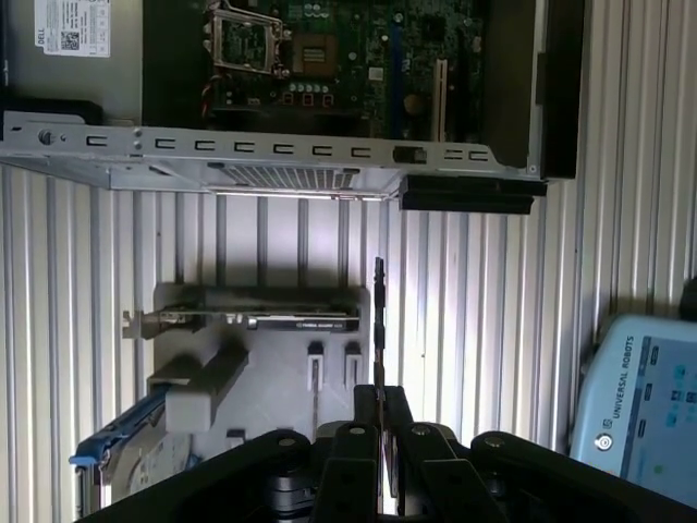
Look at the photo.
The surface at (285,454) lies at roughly 10.5cm from the camera.
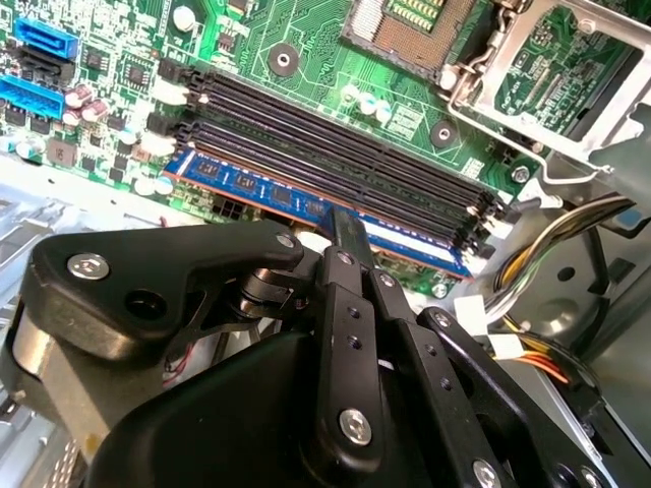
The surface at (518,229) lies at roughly 21.5cm from the camera.
